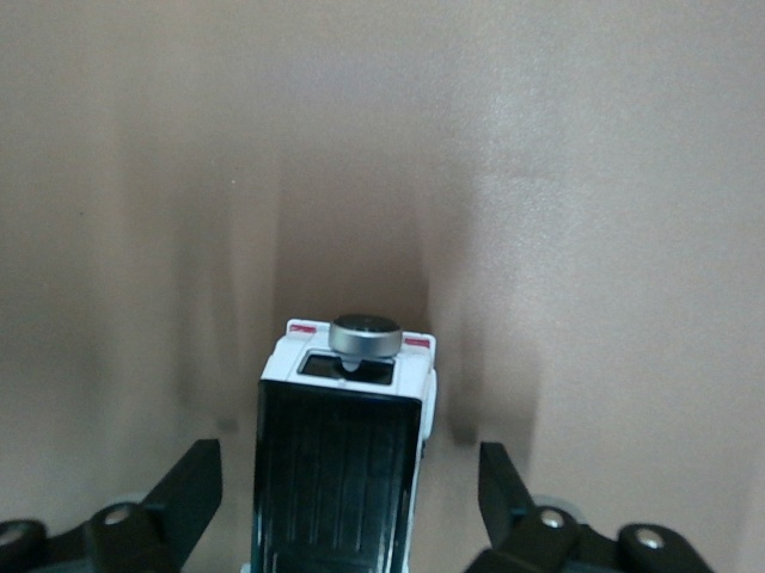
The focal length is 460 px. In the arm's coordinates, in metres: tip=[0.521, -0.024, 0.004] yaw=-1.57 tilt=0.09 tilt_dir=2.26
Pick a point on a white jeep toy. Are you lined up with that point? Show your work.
White jeep toy: at (342, 449)
Going straight down, the gripper lands at: (355, 456)
Error right in the image ≈ 0.002 m
Error up in the image ≈ 0.025 m
Image right, in the arm's axes = (cos(yaw), sin(yaw)) = (cos(-1.57), sin(-1.57)) = (0.001, -1.000)
Image up, in the arm's axes = (-sin(yaw), cos(yaw)) = (1.000, 0.001)
Move = error right × image right + error up × image up = 0.002 × (0.001, -1.000) + 0.025 × (1.000, 0.001) = (0.025, -0.002) m
Target = tip + move = (0.521, -0.024) + (0.025, -0.002) = (0.546, -0.026) m
Length of the move = √(0.025² + (-0.002)²) = 0.025 m
Lined up (within 0.02 m)? 0.025 ≥ 0.02, so no
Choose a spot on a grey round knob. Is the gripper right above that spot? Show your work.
Grey round knob: at (365, 336)
Going straight down, the gripper lands at: (355, 456)
Error right in the image ≈ 0.008 m
Error up in the image ≈ 0.053 m
Image right, in the arm's axes = (cos(yaw), sin(yaw)) = (cos(-1.57), sin(-1.57)) = (0.001, -1.000)
Image up, in the arm's axes = (-sin(yaw), cos(yaw)) = (1.000, 0.001)
Move = error right × image right + error up × image up = 0.008 × (0.001, -1.000) + 0.053 × (1.000, 0.001) = (0.053, -0.008) m
Target = tip + move = (0.521, -0.024) + (0.053, -0.008) = (0.574, -0.032) m
Length of the move = √(0.053² + (-0.008)²) = 0.054 m
Lined up (within 0.02 m)? 0.054 ≥ 0.02, so no
